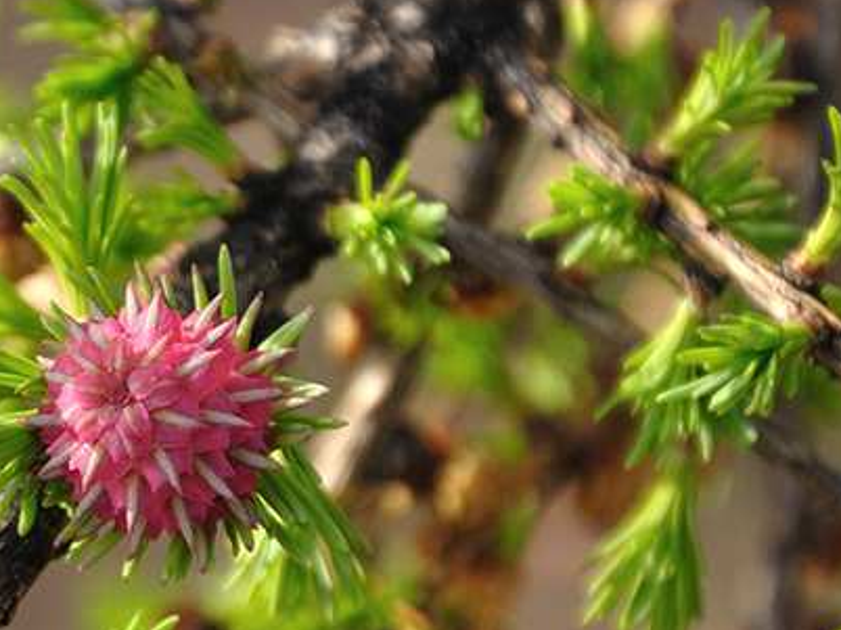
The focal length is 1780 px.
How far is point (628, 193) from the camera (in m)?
0.097
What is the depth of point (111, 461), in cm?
8.7
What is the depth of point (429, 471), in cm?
13.5
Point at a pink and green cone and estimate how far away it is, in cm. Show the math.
Pixel: (164, 425)
Endpoints: (88, 557), (231, 317)
Size in the image = √((231 - 88)² + (557 - 317)²) = 279 px
Real size ≈ 1.4 cm
Depth = focal length × real size / size in the image = 1780 × 1.4 / 279 = 8.9 cm
